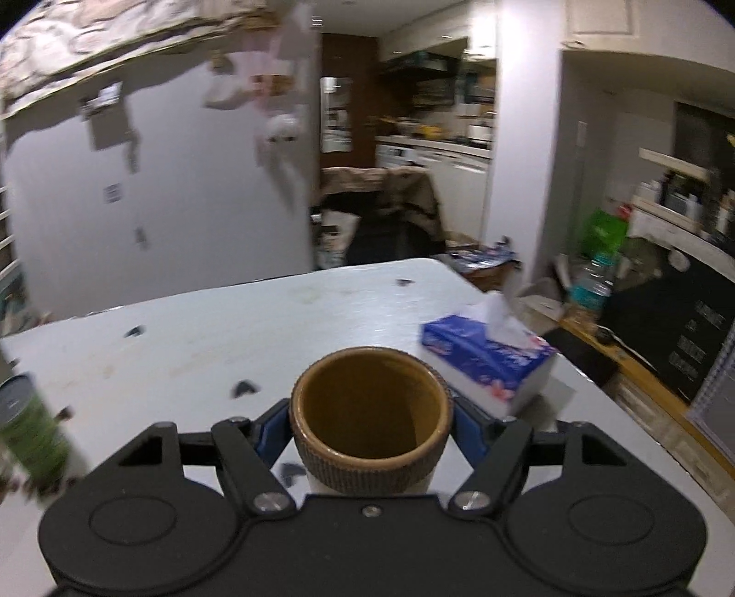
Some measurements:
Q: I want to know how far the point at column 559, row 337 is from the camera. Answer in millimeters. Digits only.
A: 1387
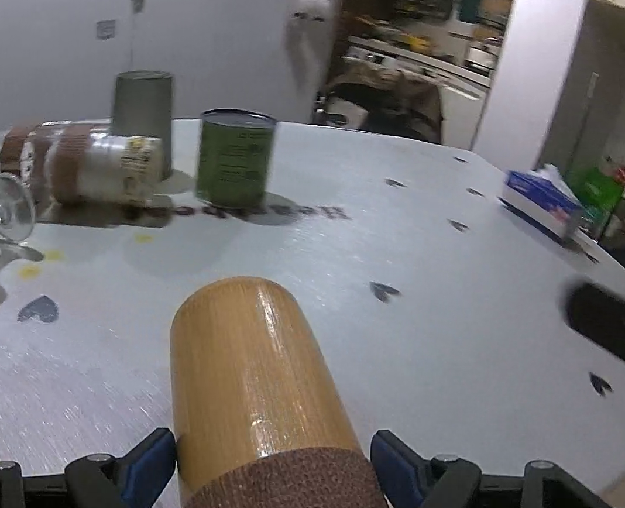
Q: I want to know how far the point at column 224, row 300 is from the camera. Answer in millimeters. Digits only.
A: 164
